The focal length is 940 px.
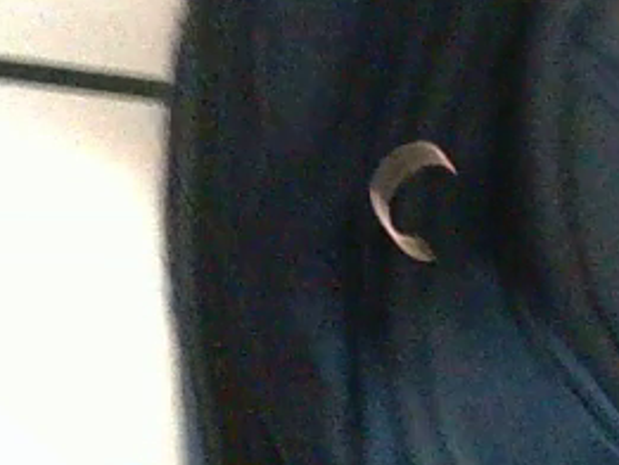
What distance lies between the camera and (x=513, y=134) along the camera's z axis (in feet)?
0.489

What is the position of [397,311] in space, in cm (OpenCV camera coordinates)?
(1.5, 1.3, 15.6)

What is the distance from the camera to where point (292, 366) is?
152 millimetres

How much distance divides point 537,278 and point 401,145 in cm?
3.3

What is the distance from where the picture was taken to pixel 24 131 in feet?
0.512

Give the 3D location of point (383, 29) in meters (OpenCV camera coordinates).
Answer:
(0.012, -0.032, 0.146)

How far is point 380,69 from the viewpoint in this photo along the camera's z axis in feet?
0.485

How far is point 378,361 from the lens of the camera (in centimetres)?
15.6

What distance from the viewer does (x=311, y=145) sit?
14.8 cm

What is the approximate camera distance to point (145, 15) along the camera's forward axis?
15.5 cm

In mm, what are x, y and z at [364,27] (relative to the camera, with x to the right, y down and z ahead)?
(9, -32, 145)

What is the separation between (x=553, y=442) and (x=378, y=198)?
54 mm

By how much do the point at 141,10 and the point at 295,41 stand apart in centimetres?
2.9

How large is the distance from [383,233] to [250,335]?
1.05 inches

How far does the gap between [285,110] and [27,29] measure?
0.147ft

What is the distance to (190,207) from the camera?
0.469ft

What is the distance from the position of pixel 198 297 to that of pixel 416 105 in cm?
4.5

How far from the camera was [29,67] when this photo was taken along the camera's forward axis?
15.5 centimetres
